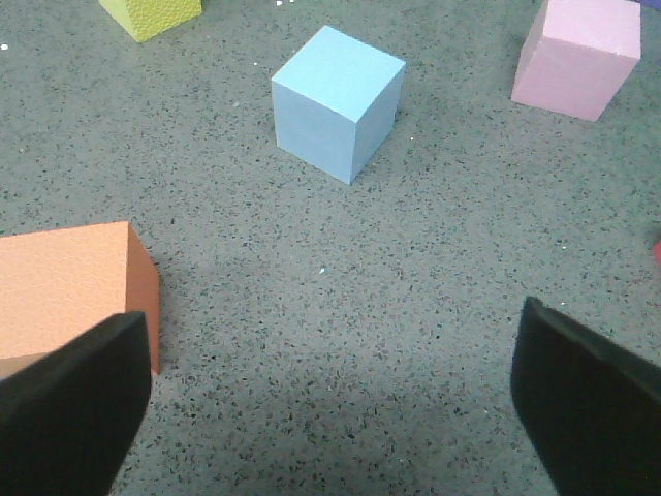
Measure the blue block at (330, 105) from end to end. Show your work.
True size ≈ 8.2 cm
Edges: (304, 159), (362, 42)
Apparent size = √((362 − 304)² + (159 − 42)²) = 131 px
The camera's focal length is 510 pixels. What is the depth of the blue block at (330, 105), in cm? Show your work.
Distance = focal length × true size / apparent size = 510 × 8.2 / 131 = 31.9 cm
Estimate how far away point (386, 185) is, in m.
0.336
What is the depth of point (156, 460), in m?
0.246
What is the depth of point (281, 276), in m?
0.299
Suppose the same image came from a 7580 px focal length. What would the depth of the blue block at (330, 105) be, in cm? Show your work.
Distance = focal length × true size / apparent size = 7580 × 8.2 / 131 = 474.5 cm
